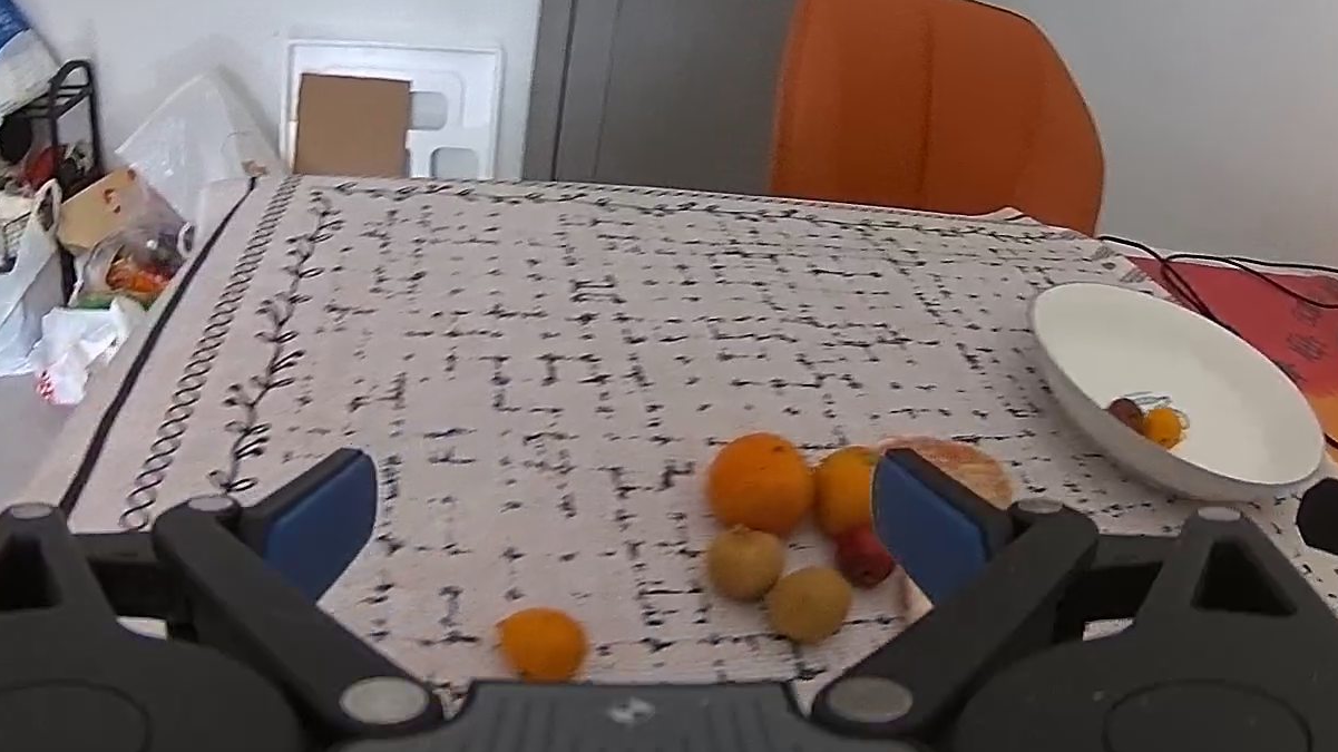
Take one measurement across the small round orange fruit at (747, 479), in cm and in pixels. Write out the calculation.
Actual size ≈ 4.2 cm
Opposite edges: (706, 473), (813, 491)
Apparent size = √((813 - 706)² + (491 - 473)²) = 109 px
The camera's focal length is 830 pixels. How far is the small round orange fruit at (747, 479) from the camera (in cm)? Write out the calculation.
Distance = focal length × actual size / apparent size = 830 × 4.2 / 109 = 32.0 cm
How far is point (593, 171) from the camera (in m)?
1.881
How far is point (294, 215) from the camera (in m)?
0.492
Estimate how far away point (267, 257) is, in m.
0.439
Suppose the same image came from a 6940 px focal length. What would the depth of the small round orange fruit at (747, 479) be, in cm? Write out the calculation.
Distance = focal length × actual size / apparent size = 6940 × 4.2 / 109 = 267.4 cm
